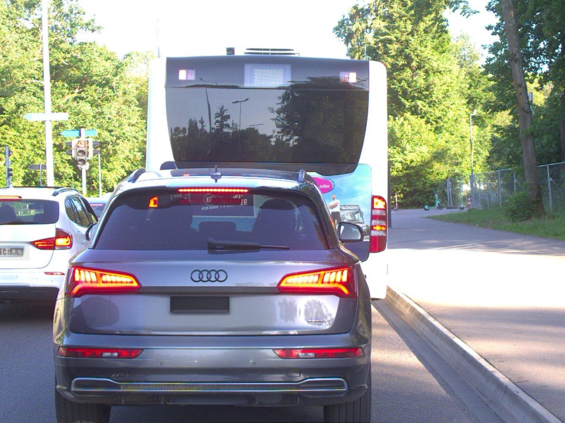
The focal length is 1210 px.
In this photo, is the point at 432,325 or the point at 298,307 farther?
the point at 432,325

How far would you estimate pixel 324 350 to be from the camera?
657cm

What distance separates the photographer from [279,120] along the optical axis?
12.3 metres

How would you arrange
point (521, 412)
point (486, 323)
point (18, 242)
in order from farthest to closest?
1. point (18, 242)
2. point (486, 323)
3. point (521, 412)

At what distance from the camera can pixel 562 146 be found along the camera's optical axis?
54304 millimetres

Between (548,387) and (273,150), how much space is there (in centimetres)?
482

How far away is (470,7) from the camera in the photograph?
145 ft

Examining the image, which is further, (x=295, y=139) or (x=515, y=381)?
(x=295, y=139)

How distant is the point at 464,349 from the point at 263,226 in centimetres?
426

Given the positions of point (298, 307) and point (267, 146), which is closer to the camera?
point (298, 307)

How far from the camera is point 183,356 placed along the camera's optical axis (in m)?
6.49

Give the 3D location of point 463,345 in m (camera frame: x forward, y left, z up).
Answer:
(10.68, -1.60, -1.18)

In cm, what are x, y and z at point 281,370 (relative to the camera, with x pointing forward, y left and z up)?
(655, 0, -86)

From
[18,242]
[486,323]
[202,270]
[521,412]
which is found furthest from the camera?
[18,242]

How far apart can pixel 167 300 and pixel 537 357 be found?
4091mm

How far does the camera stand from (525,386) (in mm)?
8319

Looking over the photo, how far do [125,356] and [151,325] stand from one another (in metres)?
0.22

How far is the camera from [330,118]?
12.3m

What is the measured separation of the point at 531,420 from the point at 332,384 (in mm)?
1671

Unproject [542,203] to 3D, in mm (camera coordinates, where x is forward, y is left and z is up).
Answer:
(38931, -8381, 253)

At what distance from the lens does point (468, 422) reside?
26.4 feet

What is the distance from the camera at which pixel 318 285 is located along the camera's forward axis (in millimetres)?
6700

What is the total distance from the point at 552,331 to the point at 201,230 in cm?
552
